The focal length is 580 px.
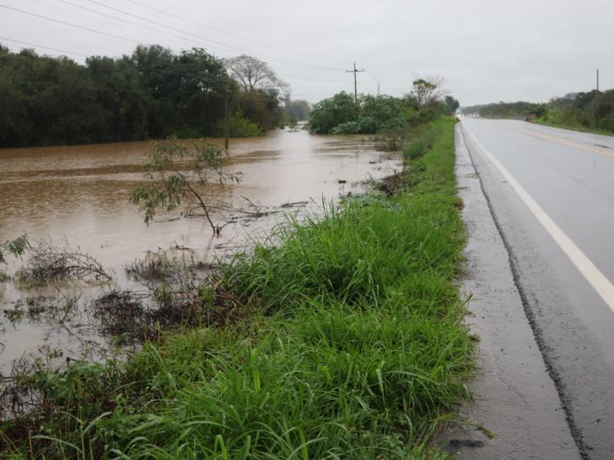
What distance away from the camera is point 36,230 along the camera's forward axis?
10.0m

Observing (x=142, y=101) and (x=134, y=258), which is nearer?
(x=134, y=258)

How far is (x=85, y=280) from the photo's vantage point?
6635 mm

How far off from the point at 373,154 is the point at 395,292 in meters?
22.8

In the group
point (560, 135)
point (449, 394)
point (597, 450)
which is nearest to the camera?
point (597, 450)

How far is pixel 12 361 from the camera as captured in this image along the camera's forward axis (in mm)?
4553

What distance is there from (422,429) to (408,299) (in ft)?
5.28

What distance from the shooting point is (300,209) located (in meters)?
11.0

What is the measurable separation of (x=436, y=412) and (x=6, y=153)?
122 ft

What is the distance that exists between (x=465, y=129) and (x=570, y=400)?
40.8 m

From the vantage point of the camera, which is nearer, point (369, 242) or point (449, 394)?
point (449, 394)

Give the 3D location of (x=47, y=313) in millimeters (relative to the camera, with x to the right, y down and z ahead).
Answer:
(-2471, 799, 5573)

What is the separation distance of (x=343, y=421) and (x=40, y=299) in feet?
14.7

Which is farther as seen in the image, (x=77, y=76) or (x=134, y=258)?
(x=77, y=76)

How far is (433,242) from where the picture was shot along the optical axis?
18.8 feet

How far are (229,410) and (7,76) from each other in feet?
139

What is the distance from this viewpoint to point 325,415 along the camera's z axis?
2.83 meters

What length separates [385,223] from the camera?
6.03 metres

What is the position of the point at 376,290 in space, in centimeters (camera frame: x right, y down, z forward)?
(55, 48, 461)

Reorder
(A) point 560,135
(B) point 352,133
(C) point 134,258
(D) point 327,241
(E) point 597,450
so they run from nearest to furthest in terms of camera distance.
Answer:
1. (E) point 597,450
2. (D) point 327,241
3. (C) point 134,258
4. (A) point 560,135
5. (B) point 352,133

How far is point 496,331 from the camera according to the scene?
12.7 feet

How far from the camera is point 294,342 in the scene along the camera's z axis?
3.62 metres

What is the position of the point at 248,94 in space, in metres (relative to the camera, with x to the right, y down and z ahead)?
(-6.14, -14.19, 61.18)
